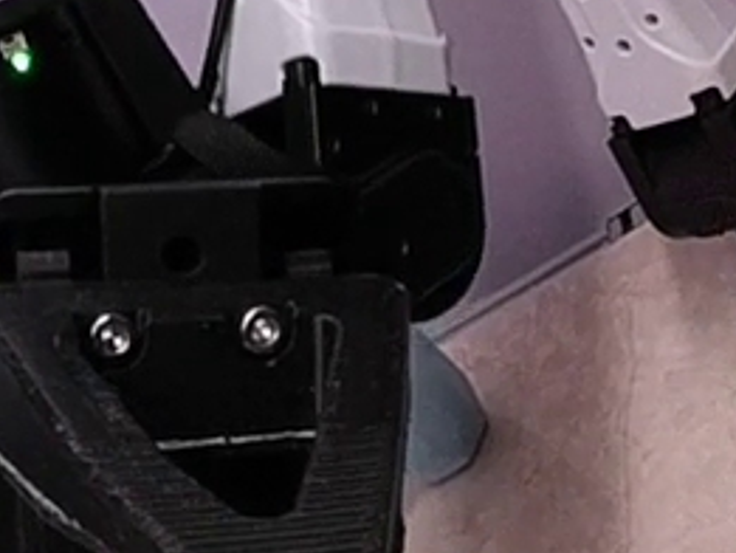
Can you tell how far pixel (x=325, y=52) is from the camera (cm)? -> 27.3
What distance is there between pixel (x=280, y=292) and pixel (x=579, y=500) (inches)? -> 16.5
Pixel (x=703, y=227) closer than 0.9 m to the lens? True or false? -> True.
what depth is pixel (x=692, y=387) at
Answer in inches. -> 20.3
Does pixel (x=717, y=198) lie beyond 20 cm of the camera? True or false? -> True.
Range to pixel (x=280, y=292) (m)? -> 0.143
